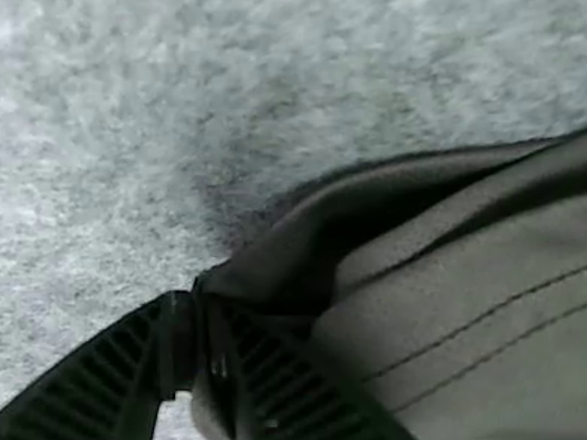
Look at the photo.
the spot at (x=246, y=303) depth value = 13 cm.
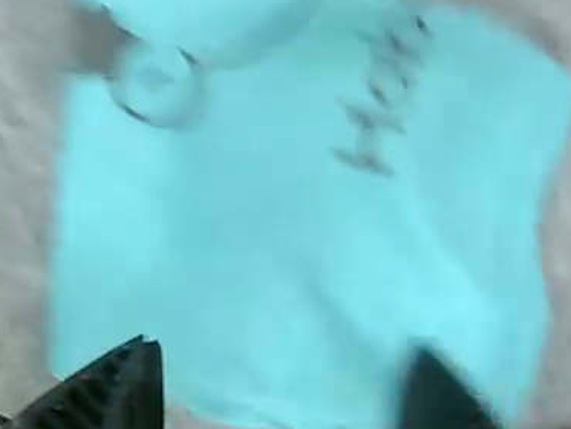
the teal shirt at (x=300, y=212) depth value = 24 cm.
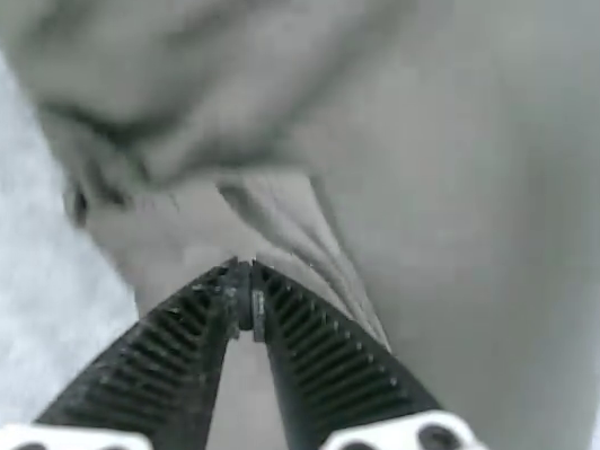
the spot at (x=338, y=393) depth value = 9 cm.
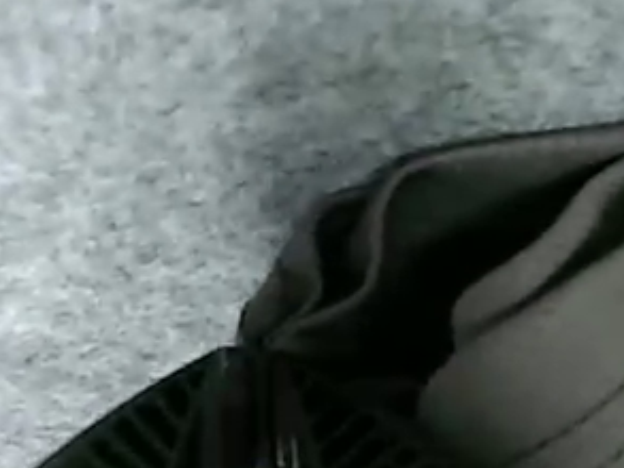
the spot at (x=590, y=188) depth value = 11 cm.
